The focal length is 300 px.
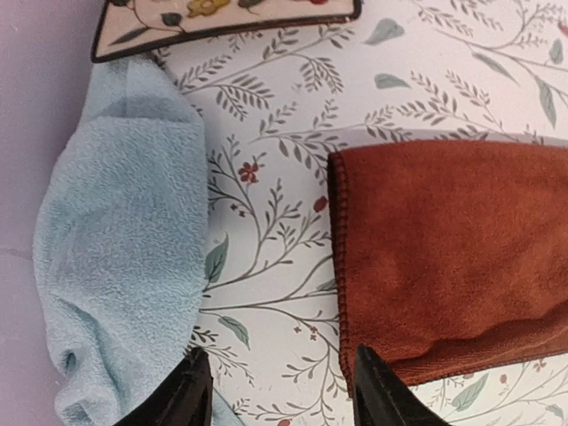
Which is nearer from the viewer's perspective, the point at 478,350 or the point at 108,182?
the point at 478,350

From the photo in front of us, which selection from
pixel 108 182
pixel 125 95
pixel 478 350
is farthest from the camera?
pixel 125 95

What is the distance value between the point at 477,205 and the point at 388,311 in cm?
8.1

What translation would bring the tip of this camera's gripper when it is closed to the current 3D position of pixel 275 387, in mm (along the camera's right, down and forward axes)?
(-4, 65, 80)

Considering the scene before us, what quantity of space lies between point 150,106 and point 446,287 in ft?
0.726

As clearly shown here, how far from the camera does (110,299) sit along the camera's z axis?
14.4 centimetres

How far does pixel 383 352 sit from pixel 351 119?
0.139 m

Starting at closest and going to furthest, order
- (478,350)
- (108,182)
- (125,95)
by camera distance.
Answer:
1. (478,350)
2. (108,182)
3. (125,95)

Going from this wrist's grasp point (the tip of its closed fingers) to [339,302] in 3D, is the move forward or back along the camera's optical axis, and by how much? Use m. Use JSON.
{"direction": "forward", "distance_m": 0.067}

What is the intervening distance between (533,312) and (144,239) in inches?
9.66

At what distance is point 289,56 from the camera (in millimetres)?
182

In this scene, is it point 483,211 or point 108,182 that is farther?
point 108,182

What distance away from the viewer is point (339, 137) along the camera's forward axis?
17.5cm

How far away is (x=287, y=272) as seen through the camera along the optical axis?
17.7 cm

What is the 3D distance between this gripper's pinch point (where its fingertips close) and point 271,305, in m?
0.084

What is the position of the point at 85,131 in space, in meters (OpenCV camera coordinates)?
(-0.132, -0.052, 0.171)

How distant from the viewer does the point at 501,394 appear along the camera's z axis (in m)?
0.145

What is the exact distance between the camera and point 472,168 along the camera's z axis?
0.497 ft

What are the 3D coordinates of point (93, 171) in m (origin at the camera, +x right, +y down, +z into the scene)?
(-0.120, -0.024, 0.167)

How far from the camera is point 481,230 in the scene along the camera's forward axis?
0.494ft

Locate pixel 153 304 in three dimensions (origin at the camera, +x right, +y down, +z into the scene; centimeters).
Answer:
(-7.0, 5.2, 14.9)

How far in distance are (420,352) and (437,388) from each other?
0.038m

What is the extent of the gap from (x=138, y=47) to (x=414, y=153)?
0.200 m

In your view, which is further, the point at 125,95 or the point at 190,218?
the point at 125,95

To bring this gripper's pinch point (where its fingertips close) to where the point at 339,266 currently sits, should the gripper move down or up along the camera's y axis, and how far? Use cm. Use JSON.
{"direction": "up", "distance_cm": 2.0}

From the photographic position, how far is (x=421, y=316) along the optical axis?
0.505 ft

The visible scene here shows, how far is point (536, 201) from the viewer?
144mm
